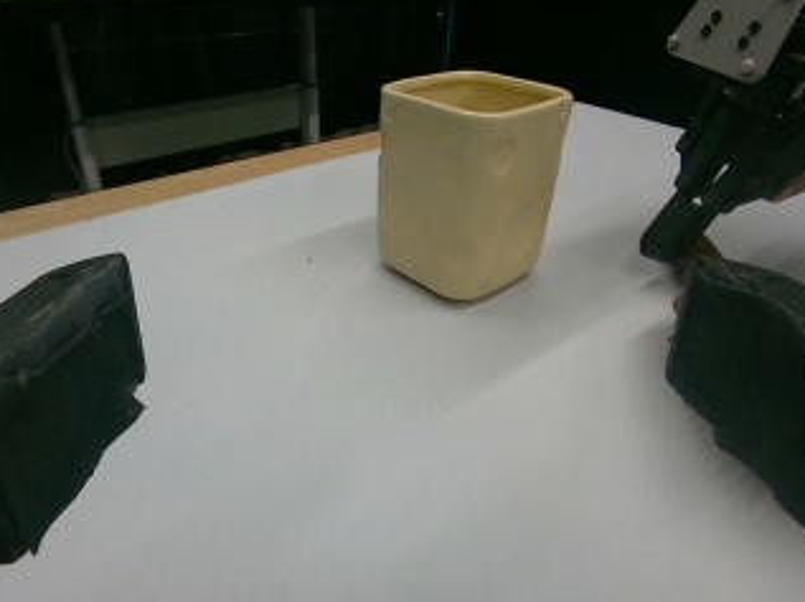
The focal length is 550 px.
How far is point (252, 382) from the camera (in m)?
0.25
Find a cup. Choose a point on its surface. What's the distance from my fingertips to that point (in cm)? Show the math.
Where the fingertips would meet: at (415, 328), depth ≈ 11.2 cm
Cup: at (473, 184), depth ≈ 26.9 cm
Ahead = object depth − fingertip depth = 26.9 − 11.2 = 15.7 cm
Right of the fingertips ≈ 4.3 cm
Down from the fingertips ≈ -6.1 cm
Total distance = √(ahead² + right² + down²) = √(15.7² + 4.3² + (-6.1)²) = 17.4 cm
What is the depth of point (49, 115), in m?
1.52
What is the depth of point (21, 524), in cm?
6.3
